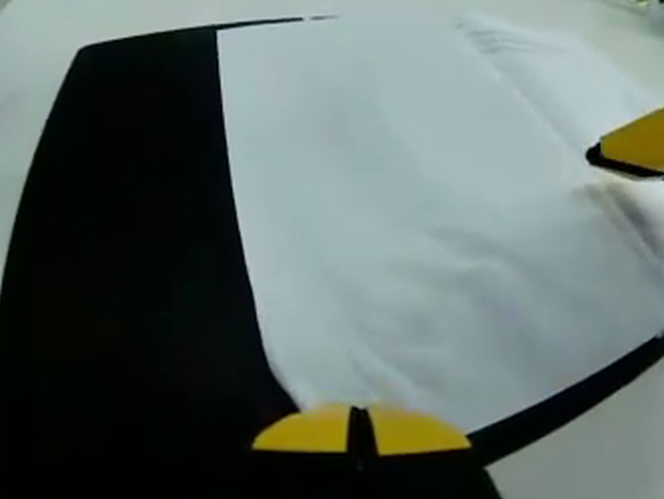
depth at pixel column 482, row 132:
21.7 cm
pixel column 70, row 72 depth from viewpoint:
23.5 cm
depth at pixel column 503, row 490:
11.3 cm
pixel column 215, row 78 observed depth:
23.5 cm
